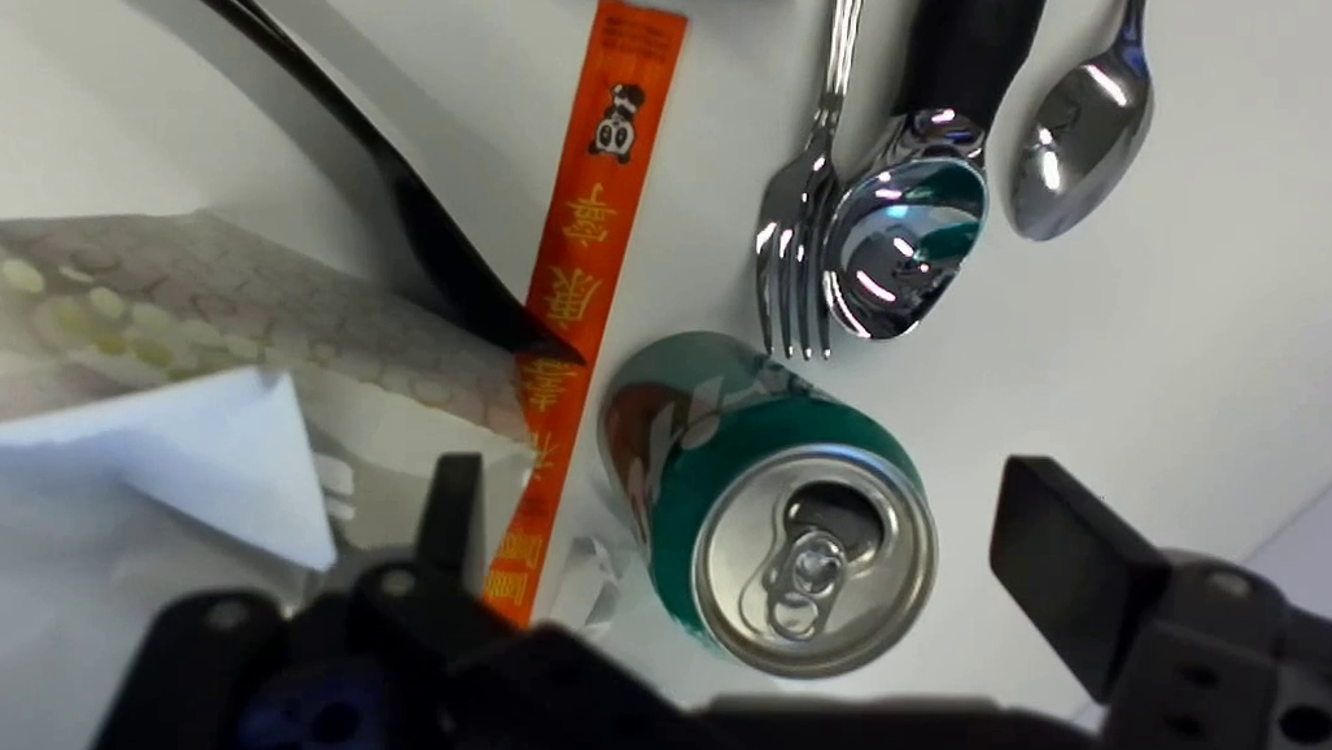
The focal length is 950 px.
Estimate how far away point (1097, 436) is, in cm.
34.7
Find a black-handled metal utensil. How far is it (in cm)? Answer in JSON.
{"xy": [911, 208], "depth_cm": 28.9}
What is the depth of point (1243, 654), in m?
0.095
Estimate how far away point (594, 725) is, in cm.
8.5
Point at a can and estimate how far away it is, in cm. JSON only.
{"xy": [767, 478], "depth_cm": 20.6}
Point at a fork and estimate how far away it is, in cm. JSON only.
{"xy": [802, 192], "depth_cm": 31.0}
